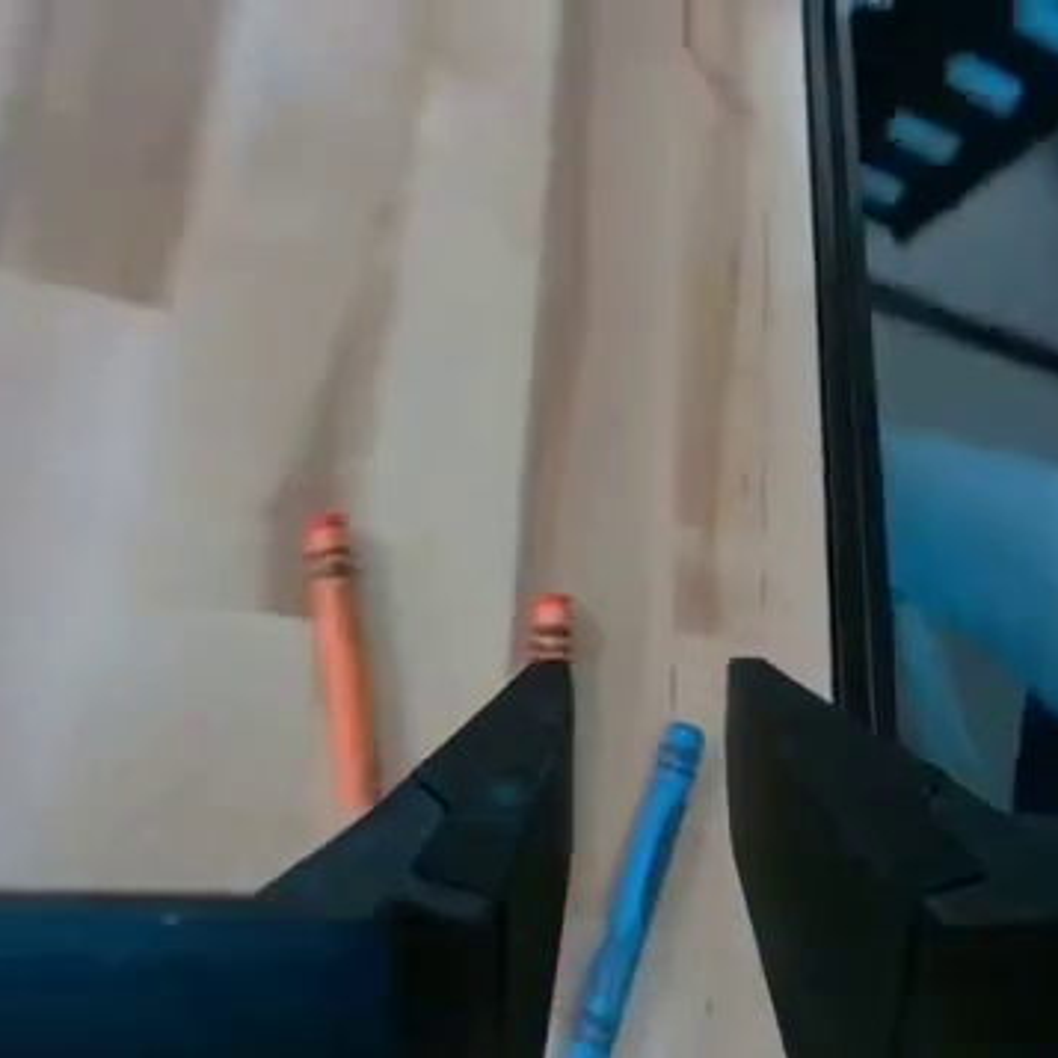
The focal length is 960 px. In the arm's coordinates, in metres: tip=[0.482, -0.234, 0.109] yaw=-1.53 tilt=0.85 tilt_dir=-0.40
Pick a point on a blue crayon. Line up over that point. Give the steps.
Blue crayon: pixel (641, 846)
Spot straight below the gripper: (387, 819)
Gap right in the picture ≈ 0.058 m
Gap up in the picture ≈ -0.003 m
Picture right, in the arm's axes = (cos(yaw), sin(yaw)) = (cos(-1.53), sin(-1.53)) = (0.041, -0.999)
Picture up, in the arm's axes = (-sin(yaw), cos(yaw)) = (0.999, 0.041)
Move = gap right × picture right + gap up × picture up = 0.058 × (0.041, -0.999) + (-0.003) × (0.999, 0.041) = (-0.001, -0.058) m
Target = tip + move = (0.482, -0.234) + (-0.001, -0.058) = (0.481, -0.292) m
Length of the move = √((-0.001)² + (-0.058)²) = 0.058 m
Lined up already (within 0.02 m)? 0.058 ≥ 0.02, so no
